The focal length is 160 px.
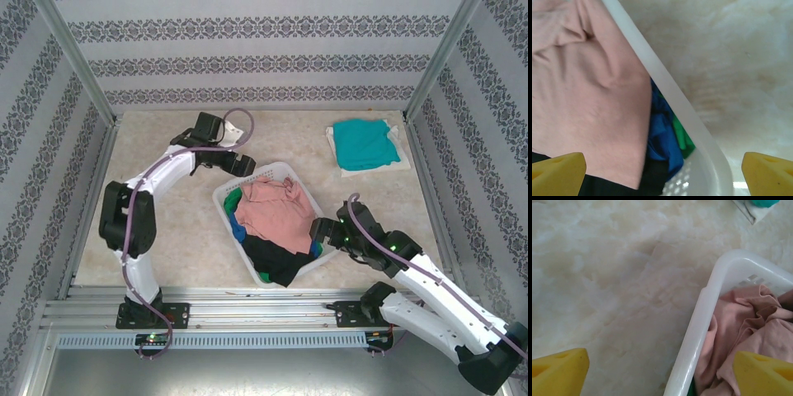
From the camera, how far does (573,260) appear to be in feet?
0.712

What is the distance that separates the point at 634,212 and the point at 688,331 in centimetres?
21.8

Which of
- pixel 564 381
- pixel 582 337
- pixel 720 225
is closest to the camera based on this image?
pixel 564 381

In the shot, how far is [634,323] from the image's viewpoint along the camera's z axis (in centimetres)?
22.2

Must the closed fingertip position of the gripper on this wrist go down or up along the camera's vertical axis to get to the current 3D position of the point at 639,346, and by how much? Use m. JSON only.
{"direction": "down", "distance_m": 0.030}

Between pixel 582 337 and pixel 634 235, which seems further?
pixel 634 235

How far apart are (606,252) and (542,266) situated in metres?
0.083

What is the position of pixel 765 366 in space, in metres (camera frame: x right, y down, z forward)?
(0.048, 0.030, 0.072)

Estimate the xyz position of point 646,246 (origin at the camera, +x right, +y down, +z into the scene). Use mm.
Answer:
(-20, -83, 252)

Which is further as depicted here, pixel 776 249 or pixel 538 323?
pixel 776 249

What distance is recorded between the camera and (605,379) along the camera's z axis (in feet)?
0.651

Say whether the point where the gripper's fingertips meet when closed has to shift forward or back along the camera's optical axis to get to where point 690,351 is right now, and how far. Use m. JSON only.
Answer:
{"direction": "forward", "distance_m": 0.035}

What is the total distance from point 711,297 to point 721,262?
0.135 feet

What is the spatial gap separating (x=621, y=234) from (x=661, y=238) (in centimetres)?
6.4

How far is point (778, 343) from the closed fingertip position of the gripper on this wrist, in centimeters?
13.3

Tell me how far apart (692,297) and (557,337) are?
0.193 m

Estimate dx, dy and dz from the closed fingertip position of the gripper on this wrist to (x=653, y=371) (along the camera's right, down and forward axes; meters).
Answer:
(-0.009, 0.064, 0.123)

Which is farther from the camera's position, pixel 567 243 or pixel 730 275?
pixel 567 243

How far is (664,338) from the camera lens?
0.754ft

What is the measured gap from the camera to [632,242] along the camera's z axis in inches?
9.72

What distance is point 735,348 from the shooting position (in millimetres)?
169

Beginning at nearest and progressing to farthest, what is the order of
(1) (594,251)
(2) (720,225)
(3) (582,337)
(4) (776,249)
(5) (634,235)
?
(3) (582,337) → (1) (594,251) → (5) (634,235) → (2) (720,225) → (4) (776,249)

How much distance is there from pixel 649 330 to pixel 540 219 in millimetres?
213

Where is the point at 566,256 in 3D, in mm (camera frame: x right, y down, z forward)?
(-126, -59, 216)

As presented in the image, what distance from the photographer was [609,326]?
21.3cm

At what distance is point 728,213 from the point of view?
0.317m

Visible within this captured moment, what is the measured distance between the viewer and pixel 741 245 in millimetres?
309
